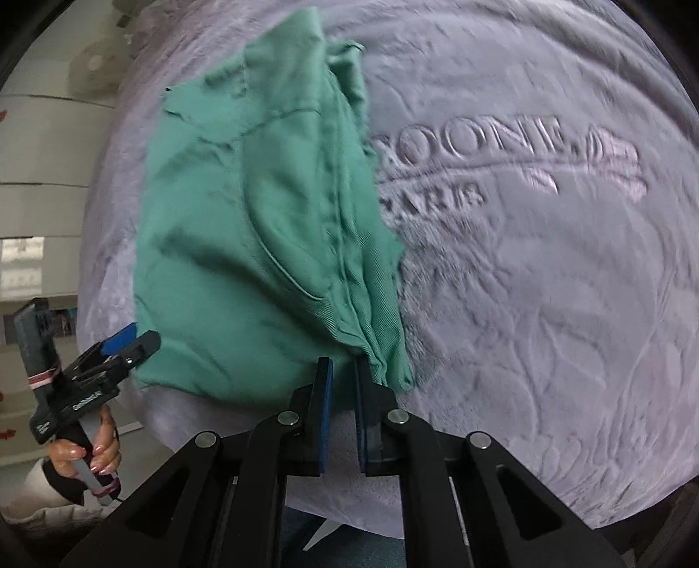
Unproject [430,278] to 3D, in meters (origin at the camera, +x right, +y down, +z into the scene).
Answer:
(0.042, -0.009, 0.123)

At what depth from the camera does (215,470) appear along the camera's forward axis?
0.057 m

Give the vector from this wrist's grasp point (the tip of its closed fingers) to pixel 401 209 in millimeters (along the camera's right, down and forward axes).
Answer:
(30, -83, 4)

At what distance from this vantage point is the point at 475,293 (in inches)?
4.39

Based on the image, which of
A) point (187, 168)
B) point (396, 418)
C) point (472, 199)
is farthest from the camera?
point (187, 168)

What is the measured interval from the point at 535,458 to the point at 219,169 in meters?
0.244

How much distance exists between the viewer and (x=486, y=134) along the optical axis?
11.0 cm

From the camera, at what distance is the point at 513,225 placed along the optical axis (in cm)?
10.4

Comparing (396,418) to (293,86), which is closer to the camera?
(396,418)

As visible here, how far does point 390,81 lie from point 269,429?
0.202 m

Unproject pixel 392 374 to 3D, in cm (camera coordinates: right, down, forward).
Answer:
(2.3, 3.5, 11.8)

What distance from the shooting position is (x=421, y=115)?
12.7cm

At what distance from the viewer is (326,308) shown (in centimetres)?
11.5

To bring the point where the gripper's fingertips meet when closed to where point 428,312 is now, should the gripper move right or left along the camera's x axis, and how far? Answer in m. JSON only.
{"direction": "right", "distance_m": 0.039}

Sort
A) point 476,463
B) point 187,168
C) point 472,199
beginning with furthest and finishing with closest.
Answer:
point 187,168 > point 472,199 > point 476,463

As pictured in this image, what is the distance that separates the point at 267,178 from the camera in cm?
12.3

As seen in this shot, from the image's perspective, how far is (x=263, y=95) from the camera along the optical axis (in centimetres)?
13.5

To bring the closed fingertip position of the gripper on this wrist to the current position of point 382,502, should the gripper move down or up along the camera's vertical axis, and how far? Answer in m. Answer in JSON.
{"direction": "down", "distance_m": 0.078}

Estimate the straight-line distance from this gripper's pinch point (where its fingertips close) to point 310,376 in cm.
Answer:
1.8

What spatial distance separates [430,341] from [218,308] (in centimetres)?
12.1

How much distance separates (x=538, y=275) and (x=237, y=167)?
17.0 cm

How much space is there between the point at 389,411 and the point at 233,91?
24.8 centimetres

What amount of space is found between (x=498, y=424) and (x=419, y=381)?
4.5cm

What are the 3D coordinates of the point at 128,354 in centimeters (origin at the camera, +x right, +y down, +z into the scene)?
(-18.3, 4.9, 16.9)

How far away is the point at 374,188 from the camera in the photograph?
0.420ft

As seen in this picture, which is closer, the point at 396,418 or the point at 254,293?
the point at 396,418

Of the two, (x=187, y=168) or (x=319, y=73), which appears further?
(x=187, y=168)
